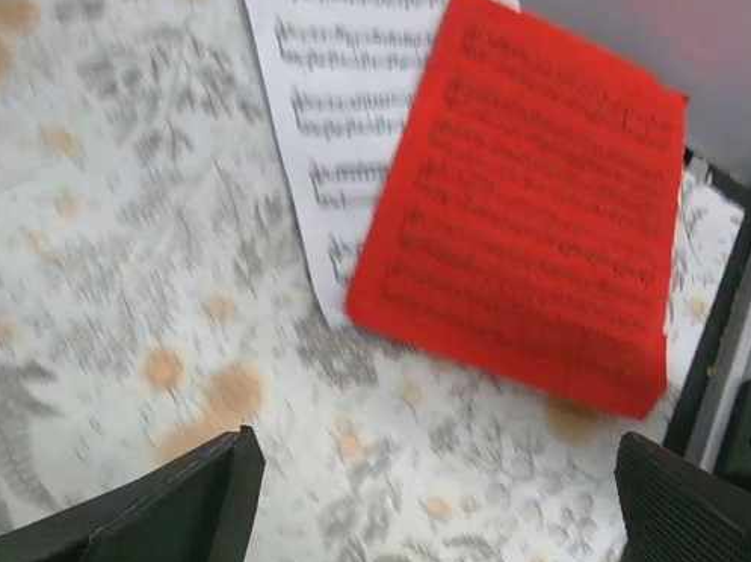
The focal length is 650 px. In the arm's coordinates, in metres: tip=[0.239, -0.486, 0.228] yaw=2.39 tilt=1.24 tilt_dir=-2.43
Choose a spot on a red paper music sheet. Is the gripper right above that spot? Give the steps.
Red paper music sheet: at (513, 274)
Spot straight below the gripper: (310, 524)
Gap right in the picture ≈ 0.117 m
Gap up in the picture ≈ 0.162 m
Picture right, in the arm's axes = (cos(yaw), sin(yaw)) = (cos(2.39), sin(2.39)) = (-0.731, 0.683)
Picture up, in the arm's axes = (-sin(yaw), cos(yaw)) = (-0.683, -0.731)
Move = gap right · picture right + gap up · picture up = 0.117 · (-0.731, 0.683) + 0.162 · (-0.683, -0.731) = (-0.196, -0.039) m
New position = tip + move = (0.239, -0.486) + (-0.196, -0.039) = (0.043, -0.525) m
Distance to move = √((-0.196)² + (-0.039)²) = 0.200 m
Lined up (within 0.02 m)? 0.200 ≥ 0.02, so no
